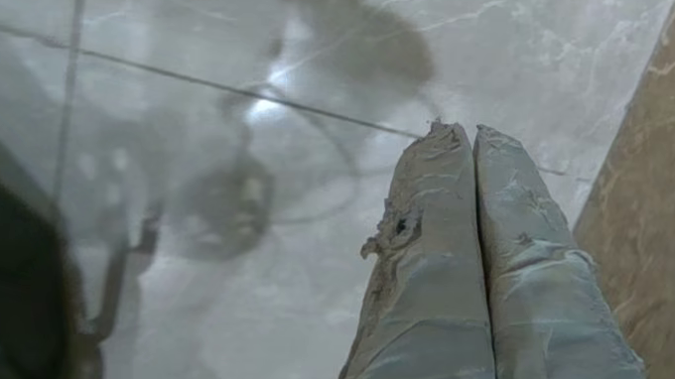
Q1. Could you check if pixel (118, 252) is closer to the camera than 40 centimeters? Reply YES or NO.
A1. NO

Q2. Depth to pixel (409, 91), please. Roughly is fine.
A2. Estimated at 66 centimeters.

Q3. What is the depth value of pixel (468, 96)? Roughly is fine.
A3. 66 centimeters.

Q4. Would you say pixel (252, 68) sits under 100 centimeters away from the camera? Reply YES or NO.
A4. YES

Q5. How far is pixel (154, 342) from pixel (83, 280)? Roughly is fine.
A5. Around 11 centimeters, point to point.

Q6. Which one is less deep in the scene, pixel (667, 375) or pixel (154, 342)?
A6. Pixel (667, 375).

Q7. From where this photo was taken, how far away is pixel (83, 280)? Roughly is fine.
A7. It's about 74 centimeters away.

